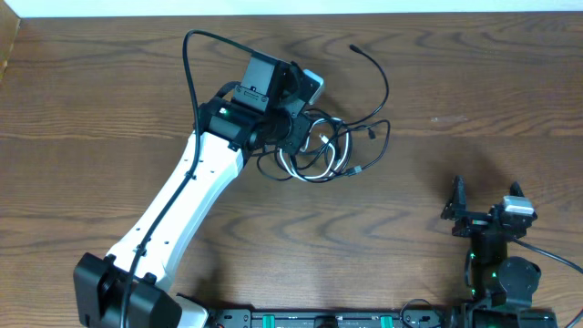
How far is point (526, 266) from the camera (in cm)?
58.5
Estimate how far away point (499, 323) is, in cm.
62.4
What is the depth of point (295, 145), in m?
0.665
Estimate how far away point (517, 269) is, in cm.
58.4
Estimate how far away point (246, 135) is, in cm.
49.4
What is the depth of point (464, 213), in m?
0.682
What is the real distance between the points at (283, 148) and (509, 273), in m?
0.376
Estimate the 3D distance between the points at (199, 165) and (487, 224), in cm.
47.8
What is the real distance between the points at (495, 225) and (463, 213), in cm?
5.2
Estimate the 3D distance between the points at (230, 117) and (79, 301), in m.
0.257
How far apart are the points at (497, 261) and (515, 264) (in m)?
0.022
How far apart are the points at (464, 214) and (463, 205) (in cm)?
1.5
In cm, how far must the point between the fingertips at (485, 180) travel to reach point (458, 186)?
6.2
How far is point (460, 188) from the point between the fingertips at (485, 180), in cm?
6.2
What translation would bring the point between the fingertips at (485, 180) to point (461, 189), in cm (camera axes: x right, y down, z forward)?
-5.5, 1.4, -2.8
